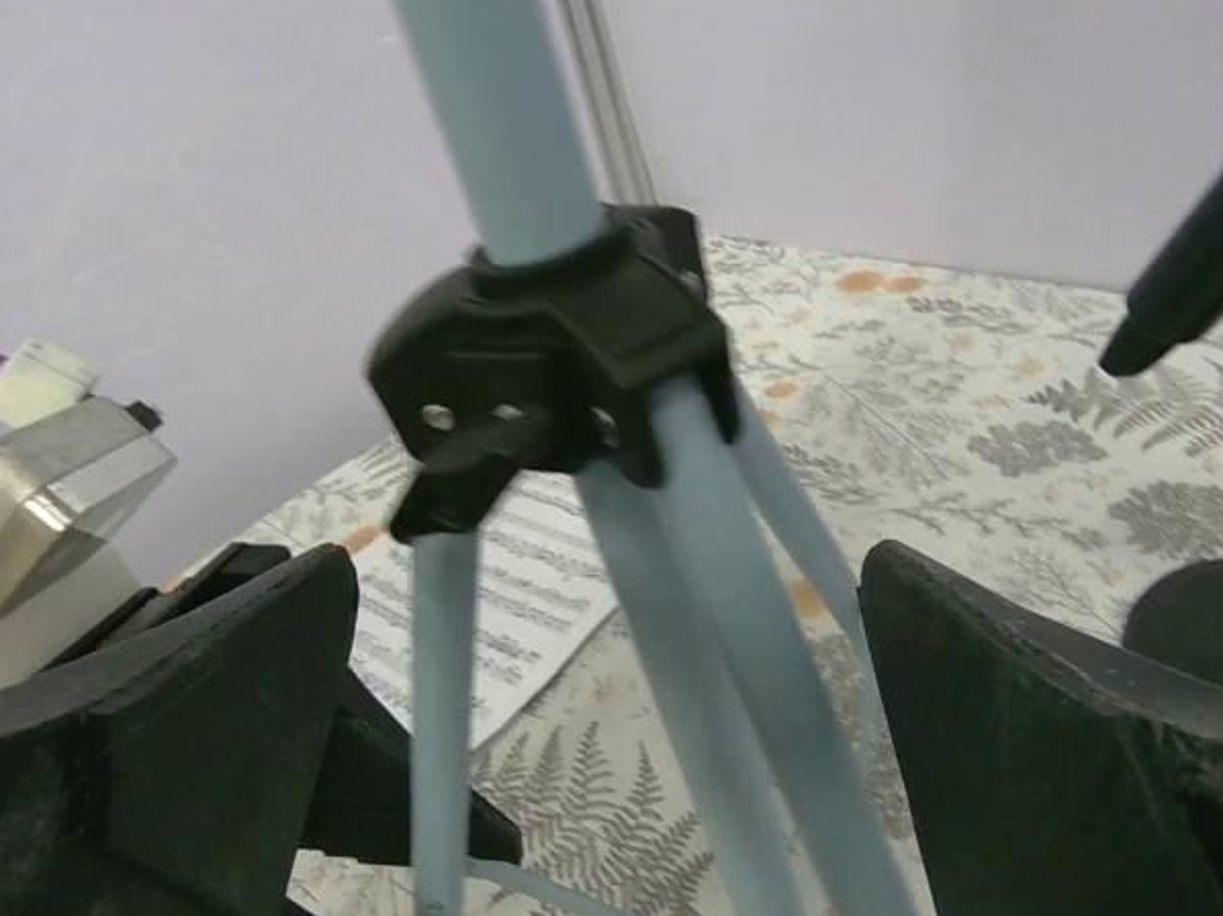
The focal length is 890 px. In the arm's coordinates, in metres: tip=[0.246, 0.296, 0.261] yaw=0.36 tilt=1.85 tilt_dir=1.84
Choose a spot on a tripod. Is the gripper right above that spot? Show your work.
Tripod: pixel (551, 356)
Going straight down, the gripper lands: below the picture
Gap right in the picture ≈ 0.001 m
Gap up in the picture ≈ 0.009 m
Picture right, in the arm's axes = (cos(yaw), sin(yaw)) = (cos(0.36), sin(0.36)) = (0.936, 0.352)
Picture up, in the arm's axes = (-sin(yaw), cos(yaw)) = (-0.352, 0.936)
Move = gap right × picture right + gap up × picture up = 0.001 × (0.936, 0.352) + 0.009 × (-0.352, 0.936) = (-0.002, 0.009) m
Goal = tip + move = (0.246, 0.296) + (-0.002, 0.009) = (0.244, 0.305) m
Length of the move = √((-0.002)² + 0.009²) = 0.009 m
Lined up (within 0.02 m)? 0.009 < 0.02, so yes
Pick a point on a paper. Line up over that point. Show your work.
Paper: pixel (547, 598)
Going straight down, the gripper lands: below the picture
Gap right in the picture ≈ -0.114 m
Gap up in the picture ≈ 0.280 m
Picture right, in the arm's axes = (cos(yaw), sin(yaw)) = (cos(0.36), sin(0.36)) = (0.936, 0.352)
Picture up, in the arm's axes = (-sin(yaw), cos(yaw)) = (-0.352, 0.936)
Move = gap right × picture right + gap up × picture up = -0.114 × (0.936, 0.352) + 0.280 × (-0.352, 0.936) = (-0.205, 0.222) m
Goal = tip + move = (0.246, 0.296) + (-0.205, 0.222) = (0.041, 0.518) m
Length of the move = √((-0.205)² + 0.222²) = 0.302 m
Lined up to begin with (within 0.02 m)? 0.302 ≥ 0.02, so no
